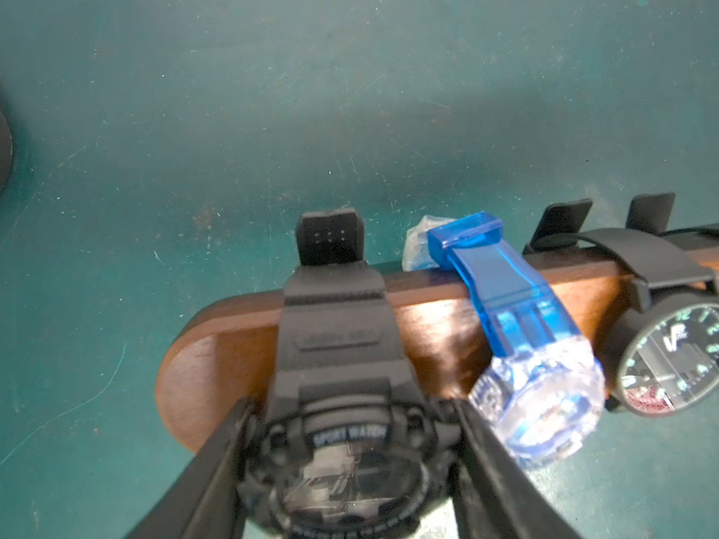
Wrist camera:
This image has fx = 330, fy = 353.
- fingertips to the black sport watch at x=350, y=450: 27 millimeters.
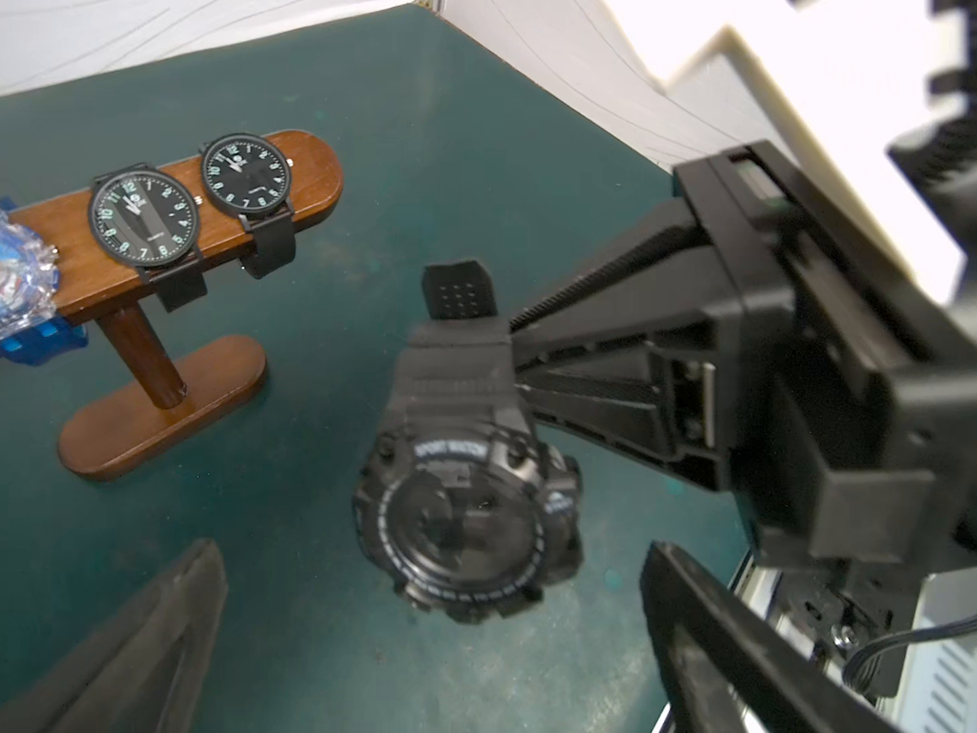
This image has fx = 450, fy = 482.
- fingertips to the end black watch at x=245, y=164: 186 millimeters.
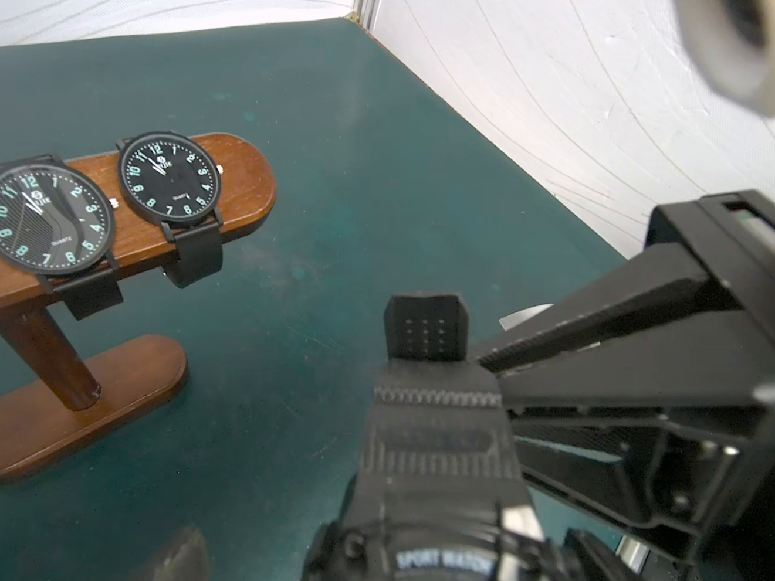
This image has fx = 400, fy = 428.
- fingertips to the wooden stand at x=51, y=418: 243 millimeters.
